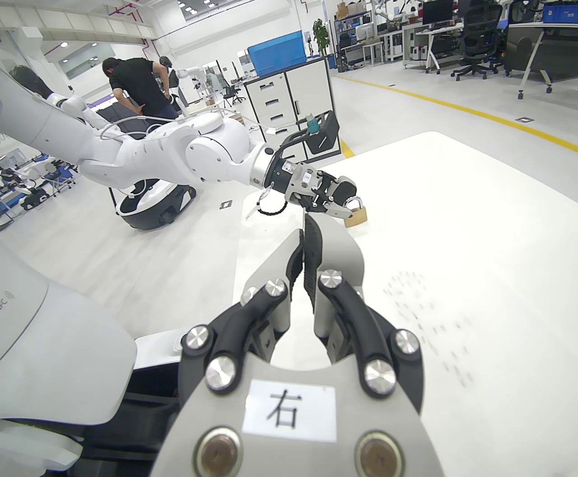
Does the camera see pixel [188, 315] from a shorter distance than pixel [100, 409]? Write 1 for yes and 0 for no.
0
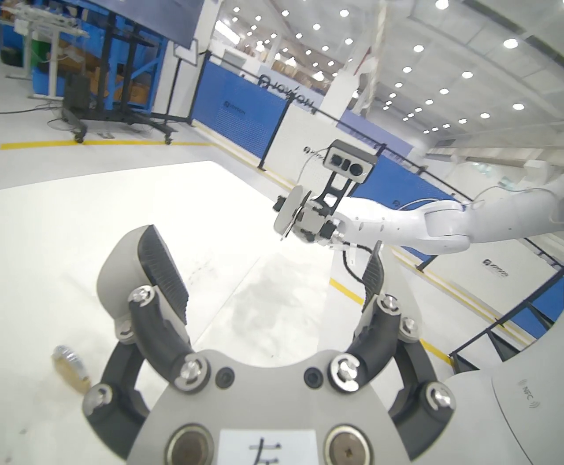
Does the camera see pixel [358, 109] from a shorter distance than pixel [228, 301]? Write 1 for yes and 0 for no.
0
